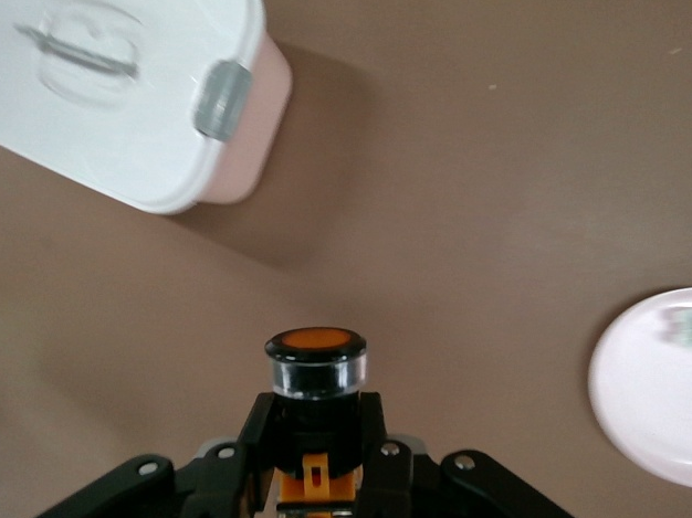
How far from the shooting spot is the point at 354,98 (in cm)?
49.8

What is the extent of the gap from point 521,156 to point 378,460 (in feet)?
1.354

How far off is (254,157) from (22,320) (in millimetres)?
462

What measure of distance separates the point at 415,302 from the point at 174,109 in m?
0.310

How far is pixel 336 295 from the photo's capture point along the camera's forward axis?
1.651ft

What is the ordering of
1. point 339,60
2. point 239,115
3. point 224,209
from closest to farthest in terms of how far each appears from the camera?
1. point 239,115
2. point 339,60
3. point 224,209

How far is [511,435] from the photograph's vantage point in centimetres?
45.0

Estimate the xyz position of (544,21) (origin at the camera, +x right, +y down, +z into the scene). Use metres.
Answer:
(0.207, -0.248, 0.442)

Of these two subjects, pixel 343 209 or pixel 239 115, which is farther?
pixel 343 209

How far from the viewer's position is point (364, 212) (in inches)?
19.48

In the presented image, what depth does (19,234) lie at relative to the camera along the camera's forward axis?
639 millimetres

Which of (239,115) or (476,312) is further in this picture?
(476,312)

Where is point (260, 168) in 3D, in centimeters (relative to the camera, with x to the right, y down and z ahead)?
(-10.6, -11.2, 53.0)

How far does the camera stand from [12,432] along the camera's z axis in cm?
64.2

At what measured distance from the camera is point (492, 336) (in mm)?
456

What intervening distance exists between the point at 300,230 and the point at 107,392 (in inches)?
14.33

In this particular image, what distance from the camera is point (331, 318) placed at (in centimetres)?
50.5

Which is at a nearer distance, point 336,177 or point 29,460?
point 336,177

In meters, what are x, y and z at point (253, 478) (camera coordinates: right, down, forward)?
(-0.027, 0.063, 0.122)

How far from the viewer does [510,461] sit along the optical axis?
1.477 feet

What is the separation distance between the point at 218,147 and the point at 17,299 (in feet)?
1.603

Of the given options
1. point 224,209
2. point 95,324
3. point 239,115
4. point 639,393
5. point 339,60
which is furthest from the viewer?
point 95,324

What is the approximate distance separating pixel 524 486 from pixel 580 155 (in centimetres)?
41.9
